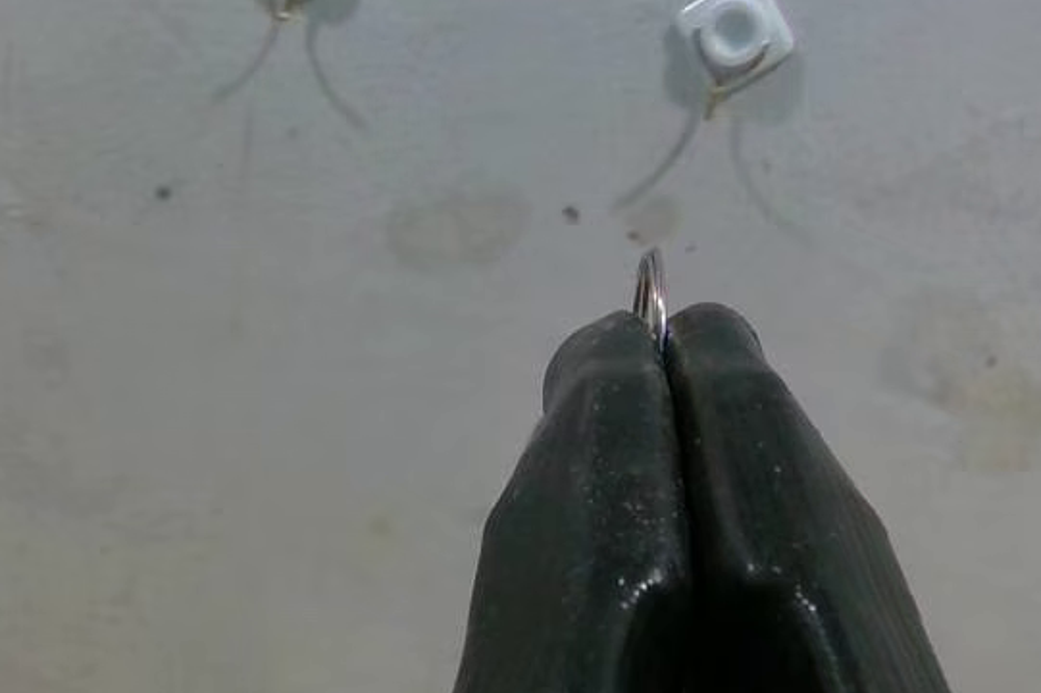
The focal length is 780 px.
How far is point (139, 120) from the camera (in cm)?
44.6
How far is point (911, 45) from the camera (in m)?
0.338
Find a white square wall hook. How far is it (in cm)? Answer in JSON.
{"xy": [736, 29], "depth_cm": 35.3}
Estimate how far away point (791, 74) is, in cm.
35.1
